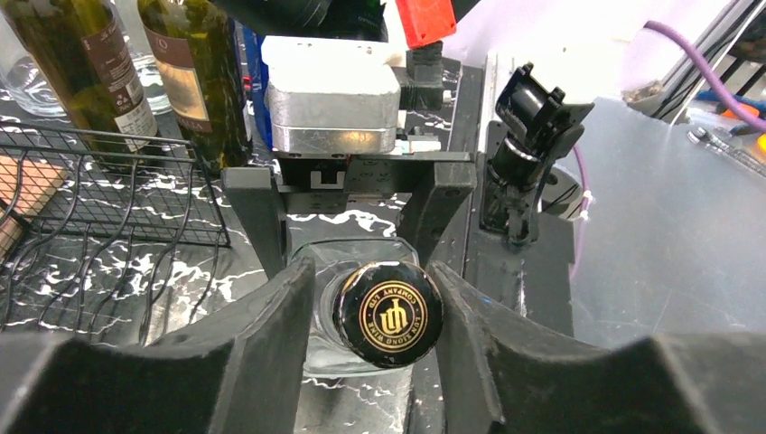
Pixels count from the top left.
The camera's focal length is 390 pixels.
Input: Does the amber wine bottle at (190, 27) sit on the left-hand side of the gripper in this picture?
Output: yep
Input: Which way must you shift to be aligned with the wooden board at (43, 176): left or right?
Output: The answer is left.
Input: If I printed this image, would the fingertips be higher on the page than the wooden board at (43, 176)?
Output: Nope.
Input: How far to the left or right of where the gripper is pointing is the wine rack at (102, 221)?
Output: Best guess: 25.8 centimeters to the left.
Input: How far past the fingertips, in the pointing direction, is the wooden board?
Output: About 21.2 centimeters along the axis.
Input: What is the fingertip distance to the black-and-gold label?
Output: Roughly 4.4 centimeters.
